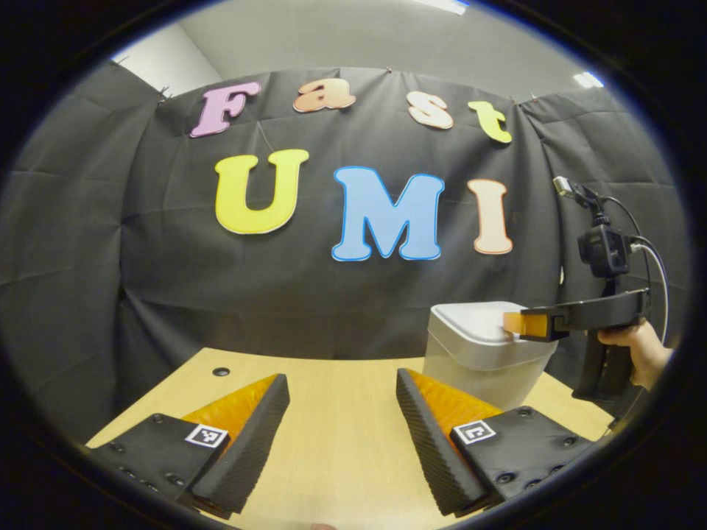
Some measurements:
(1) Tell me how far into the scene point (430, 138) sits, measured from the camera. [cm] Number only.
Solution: 67.4
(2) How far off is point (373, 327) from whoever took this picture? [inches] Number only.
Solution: 29.1
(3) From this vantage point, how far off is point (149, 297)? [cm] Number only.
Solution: 65.8
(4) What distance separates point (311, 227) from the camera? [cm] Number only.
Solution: 67.8
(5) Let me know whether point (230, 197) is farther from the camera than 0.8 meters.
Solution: No
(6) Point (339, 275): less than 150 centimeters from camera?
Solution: Yes
